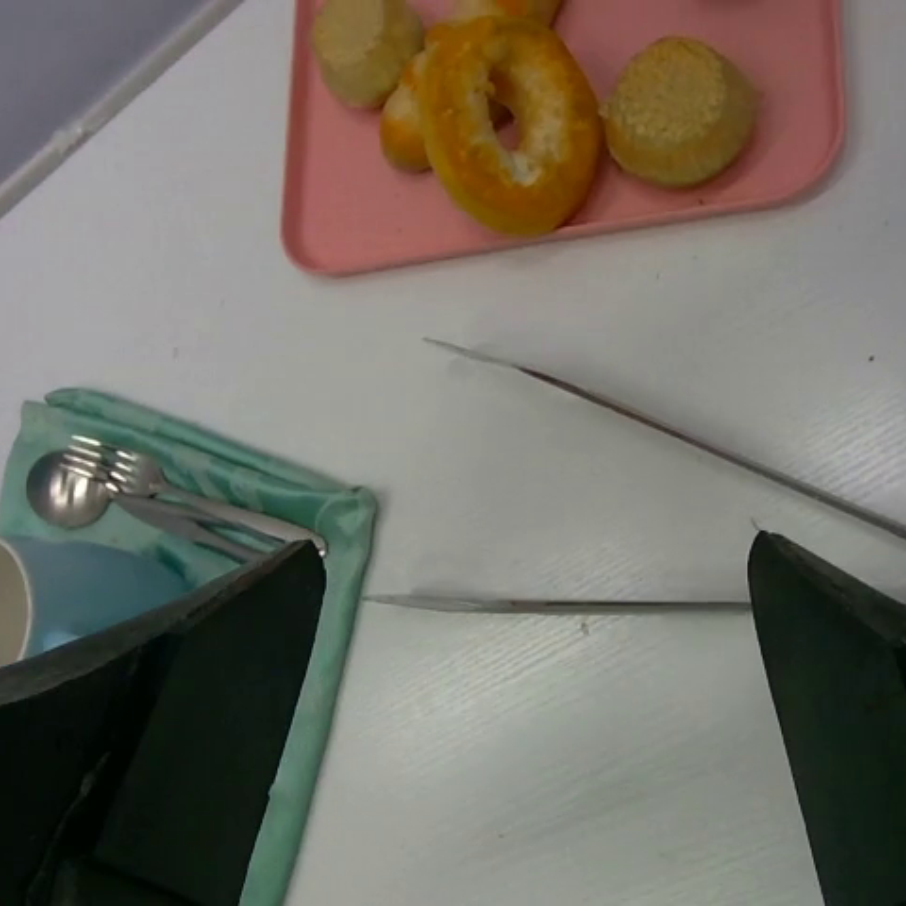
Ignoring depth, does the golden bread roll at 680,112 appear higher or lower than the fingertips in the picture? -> Higher.
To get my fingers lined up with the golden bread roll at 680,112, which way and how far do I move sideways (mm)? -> 58 mm to the right.
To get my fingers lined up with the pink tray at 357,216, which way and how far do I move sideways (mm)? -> 109 mm to the left.
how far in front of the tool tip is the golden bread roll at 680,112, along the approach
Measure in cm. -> 23.8 cm.
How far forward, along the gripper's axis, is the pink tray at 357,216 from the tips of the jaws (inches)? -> 11.7 in.
